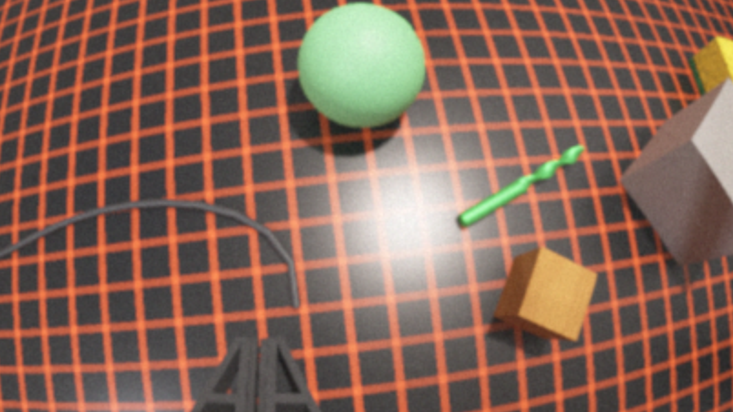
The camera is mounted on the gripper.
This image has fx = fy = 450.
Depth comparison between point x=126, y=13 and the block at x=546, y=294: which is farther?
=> point x=126, y=13
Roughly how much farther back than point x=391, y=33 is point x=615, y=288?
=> roughly 1.5 inches
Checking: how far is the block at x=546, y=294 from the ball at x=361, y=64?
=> roughly 4.7 inches
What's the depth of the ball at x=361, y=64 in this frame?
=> roughly 6.6 inches
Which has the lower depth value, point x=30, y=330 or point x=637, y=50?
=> point x=30, y=330
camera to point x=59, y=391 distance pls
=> roughly 6.8 inches
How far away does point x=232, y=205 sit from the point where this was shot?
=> roughly 8.0 inches
